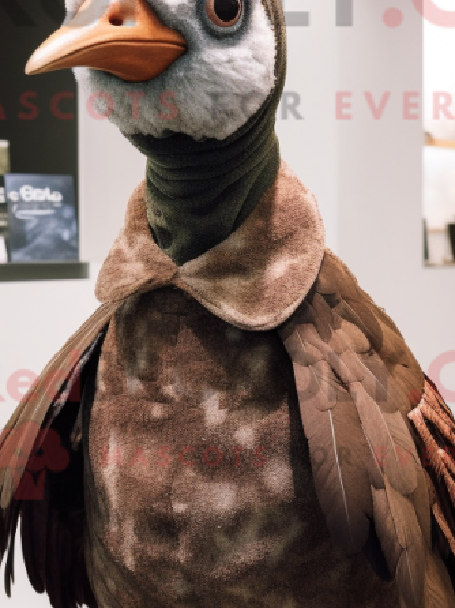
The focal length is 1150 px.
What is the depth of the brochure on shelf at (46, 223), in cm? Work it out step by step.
Edge pixels: (41, 175), (41, 261)
True span: about 19.0 cm
Span in pixels = 261 - 175 = 86 px
Depth = focal length * true span / span in pixels = 1150 * 19.0 / 86 = 254.1 cm
